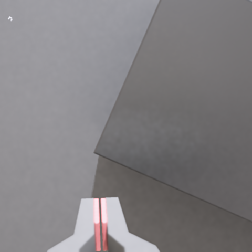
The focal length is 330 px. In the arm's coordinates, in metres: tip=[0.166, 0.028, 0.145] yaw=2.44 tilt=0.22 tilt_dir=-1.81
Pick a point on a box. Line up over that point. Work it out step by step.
Box: pixel (226, 112)
Going straight down, the gripper lands at: (109, 170)
Gap right in the image ≈ 0.055 m
Gap up in the image ≈ 0.040 m
Image right, in the arm's axes = (cos(yaw), sin(yaw)) = (cos(2.44), sin(2.44)) = (-0.764, 0.645)
Image up, in the arm's axes = (-sin(yaw), cos(yaw)) = (-0.645, -0.764)
Move = gap right × image right + gap up × image up = 0.055 × (-0.764, 0.645) + 0.040 × (-0.645, -0.764) = (-0.068, 0.005) m
New position = tip + move = (0.166, 0.028) + (-0.068, 0.005) = (0.098, 0.033) m
Length of the move = √((-0.068)² + 0.005²) = 0.068 m
Lined up before moving (within 0.02 m)? 0.068 ≥ 0.02, so no
